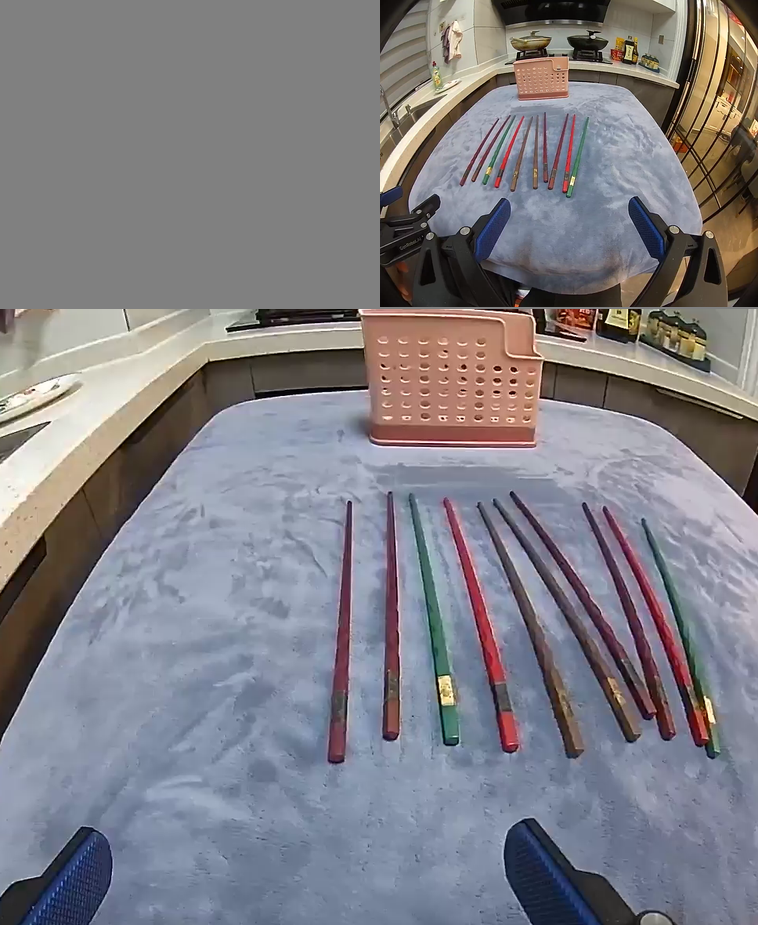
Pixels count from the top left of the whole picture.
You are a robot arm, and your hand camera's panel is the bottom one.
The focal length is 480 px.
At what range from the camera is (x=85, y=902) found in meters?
0.08

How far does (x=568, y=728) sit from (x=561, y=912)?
0.16 m

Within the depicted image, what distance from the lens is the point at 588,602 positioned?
0.30 metres

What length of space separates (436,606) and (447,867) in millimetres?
159

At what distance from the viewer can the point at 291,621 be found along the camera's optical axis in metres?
0.29

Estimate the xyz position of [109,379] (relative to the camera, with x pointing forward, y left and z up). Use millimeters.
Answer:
(609, 400, 393)

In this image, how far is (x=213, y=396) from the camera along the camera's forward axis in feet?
2.77

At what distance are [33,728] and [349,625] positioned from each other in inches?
8.02

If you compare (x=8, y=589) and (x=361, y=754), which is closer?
(x=361, y=754)

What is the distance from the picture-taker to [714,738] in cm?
22.0

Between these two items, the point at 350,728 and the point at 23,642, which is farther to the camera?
the point at 23,642

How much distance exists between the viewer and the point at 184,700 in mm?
246

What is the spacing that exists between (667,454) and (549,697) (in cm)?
49.5

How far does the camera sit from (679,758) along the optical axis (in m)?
0.22

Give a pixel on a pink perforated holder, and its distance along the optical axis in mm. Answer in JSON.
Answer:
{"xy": [452, 380], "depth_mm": 442}

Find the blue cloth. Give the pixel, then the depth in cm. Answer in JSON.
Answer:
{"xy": [225, 662], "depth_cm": 26.5}

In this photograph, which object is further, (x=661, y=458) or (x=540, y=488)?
(x=661, y=458)

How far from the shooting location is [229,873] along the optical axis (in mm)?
177

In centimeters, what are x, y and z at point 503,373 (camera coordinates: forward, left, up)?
(43.9, -13.4, 25.0)
